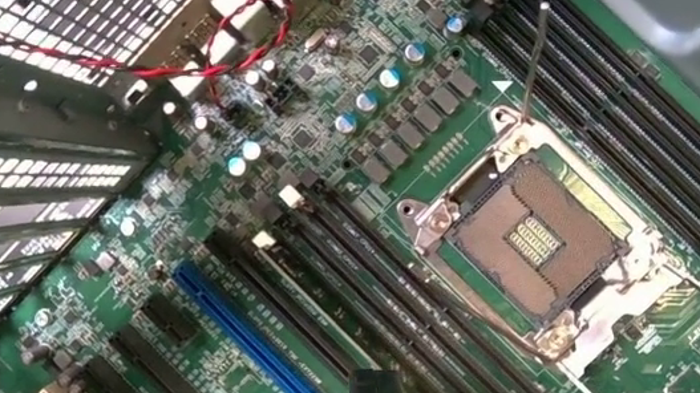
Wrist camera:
A card covers exactly one half of the image, left or right. Which half must it be if the square processor socket is showing? Answer: left
If you cut the picture in two and binned the half without the square processor socket, which half, right or left, did you bin? Answer: left
